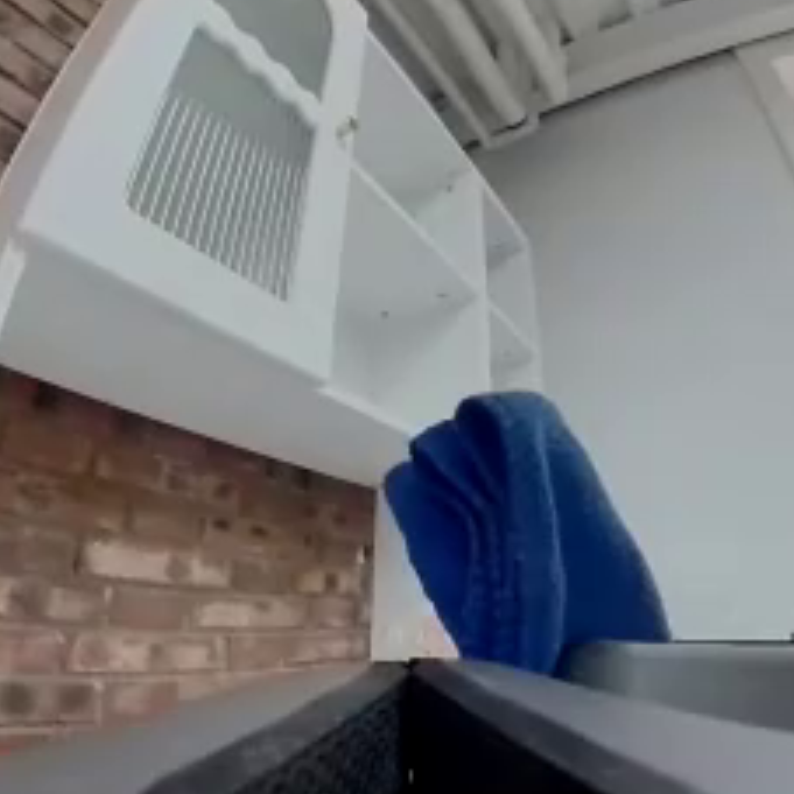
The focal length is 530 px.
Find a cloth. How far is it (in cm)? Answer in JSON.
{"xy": [529, 568], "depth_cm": 11.3}
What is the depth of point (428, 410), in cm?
90.0
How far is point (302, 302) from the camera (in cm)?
50.1
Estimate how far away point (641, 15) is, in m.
1.553
